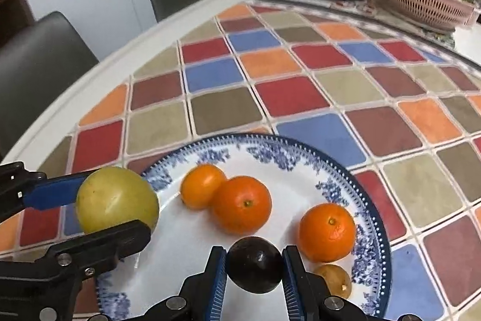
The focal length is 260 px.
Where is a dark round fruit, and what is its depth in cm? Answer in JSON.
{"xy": [253, 259], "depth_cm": 10.9}
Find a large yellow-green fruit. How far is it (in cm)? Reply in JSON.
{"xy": [113, 196], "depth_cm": 11.9}
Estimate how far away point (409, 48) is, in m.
0.345
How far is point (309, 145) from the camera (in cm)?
21.7
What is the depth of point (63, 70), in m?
0.547
